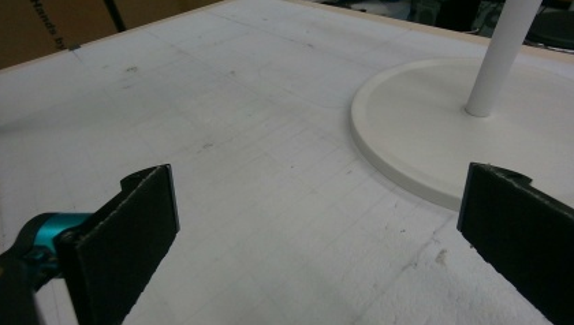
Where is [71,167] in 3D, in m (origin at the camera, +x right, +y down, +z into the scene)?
(-0.193, 0.004, 0.264)

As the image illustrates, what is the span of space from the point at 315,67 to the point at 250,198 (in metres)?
0.21

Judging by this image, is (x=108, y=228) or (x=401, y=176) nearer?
(x=108, y=228)

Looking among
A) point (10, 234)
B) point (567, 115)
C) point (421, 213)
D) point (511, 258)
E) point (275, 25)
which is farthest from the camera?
point (275, 25)

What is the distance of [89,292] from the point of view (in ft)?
0.18

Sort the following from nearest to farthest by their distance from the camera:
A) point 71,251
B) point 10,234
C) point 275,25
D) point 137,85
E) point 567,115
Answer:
point 71,251
point 10,234
point 567,115
point 137,85
point 275,25

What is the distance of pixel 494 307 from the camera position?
14.6 cm

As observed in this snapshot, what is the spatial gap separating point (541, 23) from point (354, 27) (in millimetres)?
873

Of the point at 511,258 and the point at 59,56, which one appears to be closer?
the point at 511,258

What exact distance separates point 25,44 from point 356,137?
3.120 feet

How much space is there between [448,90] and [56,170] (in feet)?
1.20

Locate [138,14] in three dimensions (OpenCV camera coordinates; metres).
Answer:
(-0.404, -0.405, 0.802)

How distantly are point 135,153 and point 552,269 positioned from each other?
0.28m

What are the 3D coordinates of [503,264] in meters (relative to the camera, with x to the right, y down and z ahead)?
(0.057, 0.027, 0.078)

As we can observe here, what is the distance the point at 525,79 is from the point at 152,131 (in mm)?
358

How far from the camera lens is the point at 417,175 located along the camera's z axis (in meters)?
0.20

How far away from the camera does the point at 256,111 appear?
299mm

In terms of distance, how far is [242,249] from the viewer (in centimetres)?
18.5

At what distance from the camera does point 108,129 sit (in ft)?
1.00

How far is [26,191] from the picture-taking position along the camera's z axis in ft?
0.81

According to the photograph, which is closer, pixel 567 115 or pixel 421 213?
pixel 421 213

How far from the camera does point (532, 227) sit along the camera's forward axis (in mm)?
70

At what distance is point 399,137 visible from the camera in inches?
9.21
